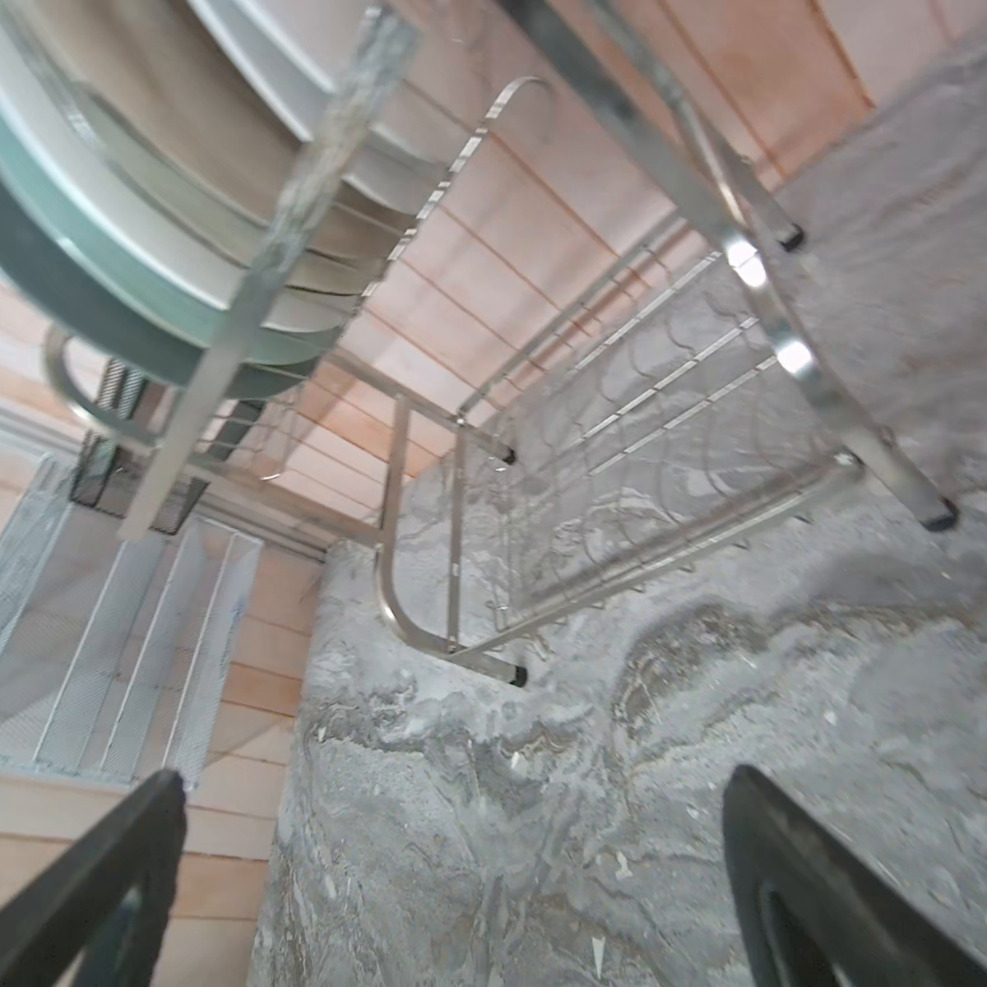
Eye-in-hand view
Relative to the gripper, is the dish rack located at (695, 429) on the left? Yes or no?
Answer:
no
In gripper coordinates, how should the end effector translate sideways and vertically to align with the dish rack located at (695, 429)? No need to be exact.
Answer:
7 in to the right, 3 in down.
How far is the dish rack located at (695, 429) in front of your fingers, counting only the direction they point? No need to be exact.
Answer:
Roughly 13 in.
